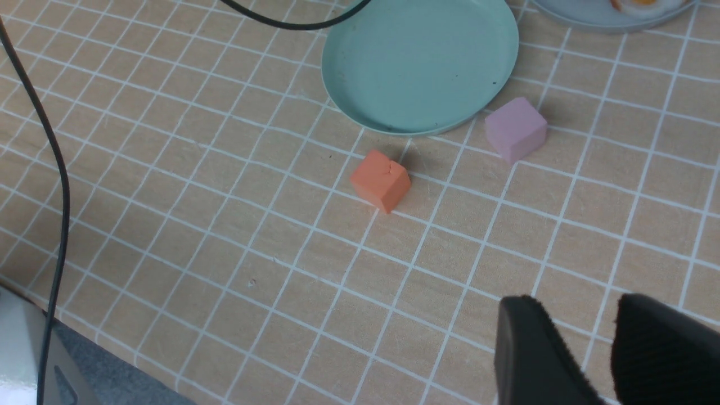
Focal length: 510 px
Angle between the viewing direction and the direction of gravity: 28 degrees
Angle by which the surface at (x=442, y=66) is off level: 0 degrees
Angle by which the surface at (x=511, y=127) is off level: 0 degrees
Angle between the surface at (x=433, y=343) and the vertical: 90 degrees
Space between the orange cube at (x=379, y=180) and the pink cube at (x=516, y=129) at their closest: 74mm
